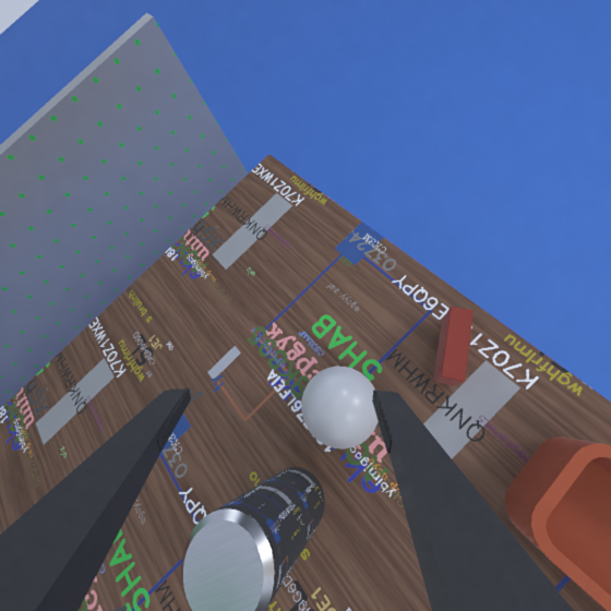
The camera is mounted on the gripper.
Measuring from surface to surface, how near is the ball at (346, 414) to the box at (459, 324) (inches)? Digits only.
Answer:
2.0
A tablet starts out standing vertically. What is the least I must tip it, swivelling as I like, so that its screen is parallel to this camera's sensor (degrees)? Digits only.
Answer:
66
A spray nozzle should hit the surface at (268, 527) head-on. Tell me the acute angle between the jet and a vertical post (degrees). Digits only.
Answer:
90
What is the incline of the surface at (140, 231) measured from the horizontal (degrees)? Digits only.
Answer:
90
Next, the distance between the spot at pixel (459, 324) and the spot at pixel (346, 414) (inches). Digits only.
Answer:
4.6
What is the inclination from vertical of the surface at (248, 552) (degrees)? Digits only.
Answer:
90
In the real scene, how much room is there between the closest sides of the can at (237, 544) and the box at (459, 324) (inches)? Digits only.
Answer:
5.4
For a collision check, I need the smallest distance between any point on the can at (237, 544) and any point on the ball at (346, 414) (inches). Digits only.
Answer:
1.3
